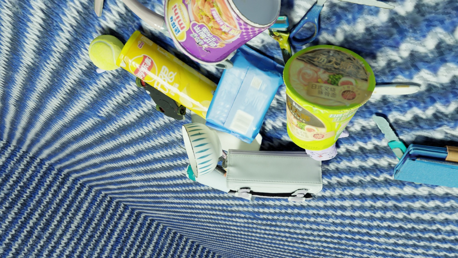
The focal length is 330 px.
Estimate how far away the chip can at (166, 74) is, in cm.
59.7
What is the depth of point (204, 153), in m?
0.668
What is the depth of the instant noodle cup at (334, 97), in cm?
45.7
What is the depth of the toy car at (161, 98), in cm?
69.1
